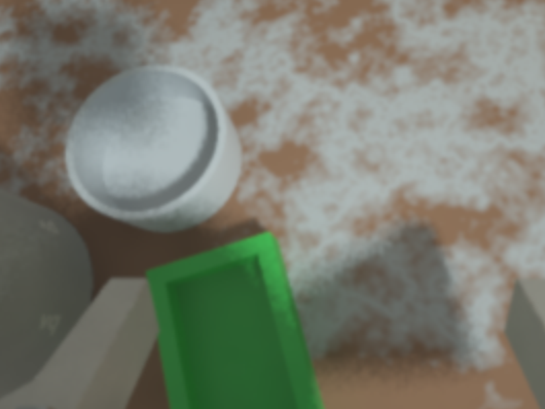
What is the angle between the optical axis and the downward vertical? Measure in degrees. 20°.
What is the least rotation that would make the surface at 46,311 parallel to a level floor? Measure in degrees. 90°.
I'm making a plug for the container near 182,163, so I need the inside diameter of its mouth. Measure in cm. 4.9 cm.
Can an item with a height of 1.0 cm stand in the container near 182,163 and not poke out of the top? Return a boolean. True
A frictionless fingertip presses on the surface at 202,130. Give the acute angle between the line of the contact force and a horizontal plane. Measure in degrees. 90°.
